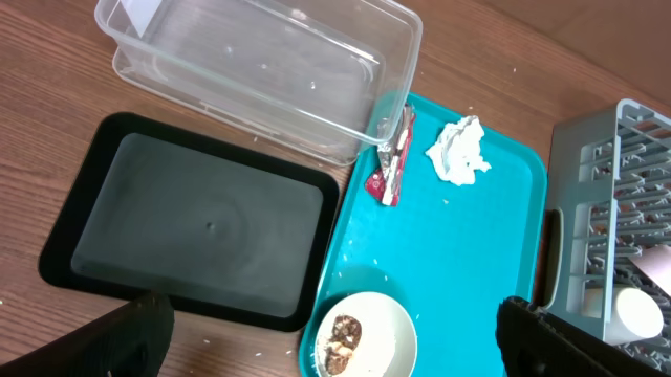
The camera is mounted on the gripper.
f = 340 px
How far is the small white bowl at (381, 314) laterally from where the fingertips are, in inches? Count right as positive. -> 2.1
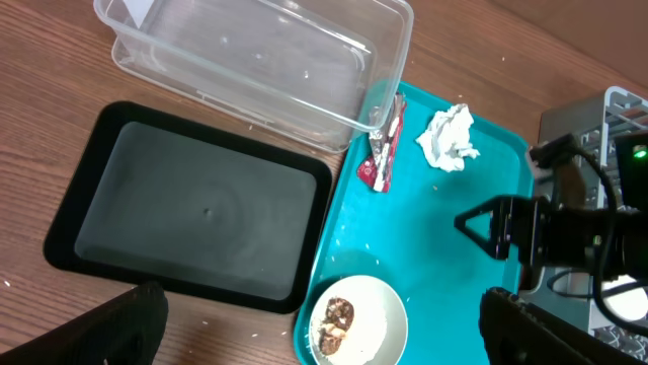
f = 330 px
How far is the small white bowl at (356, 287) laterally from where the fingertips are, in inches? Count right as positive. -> 1.6
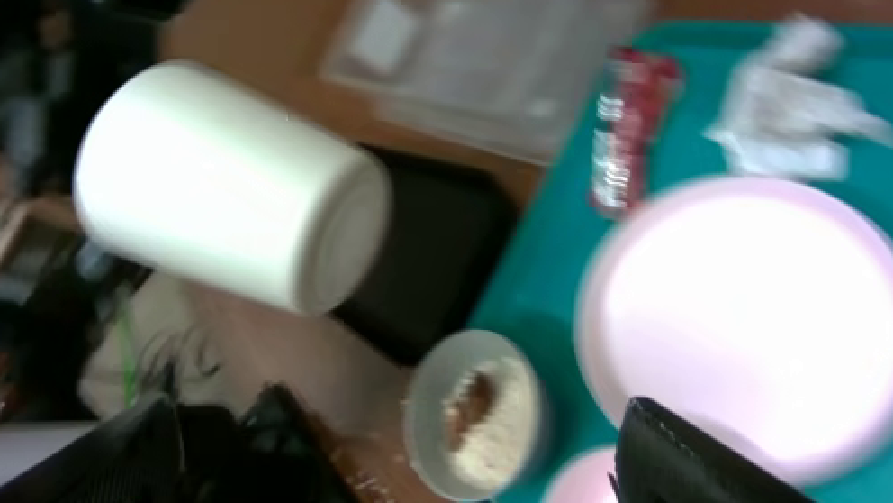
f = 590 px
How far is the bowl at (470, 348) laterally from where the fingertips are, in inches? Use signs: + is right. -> 2.2
